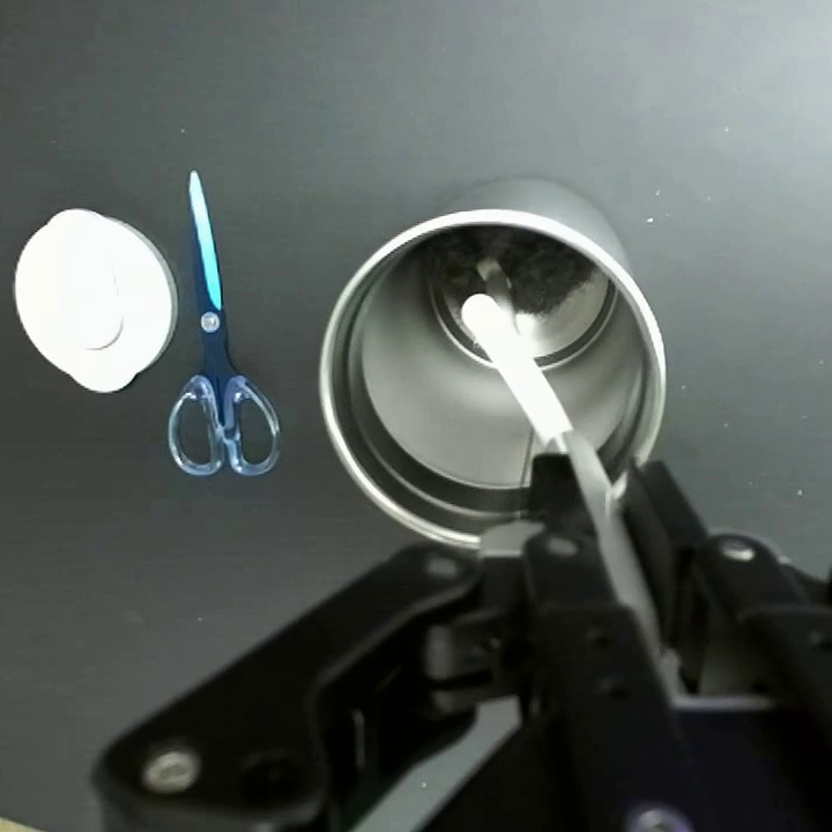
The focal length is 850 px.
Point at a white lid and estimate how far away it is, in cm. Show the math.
Pixel: (94, 281)
Edge pixels: (33, 235), (157, 359)
Size in pixels = √((157 − 33)² + (359 − 235)²) = 175 px
Real size ≈ 8.8 cm
Distance from the camera = focal length × real size ÷ size in pixels = 850 × 8.8 ÷ 175 = 42.7 cm
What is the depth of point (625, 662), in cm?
9.4
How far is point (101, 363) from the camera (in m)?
0.455
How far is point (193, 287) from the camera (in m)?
0.448
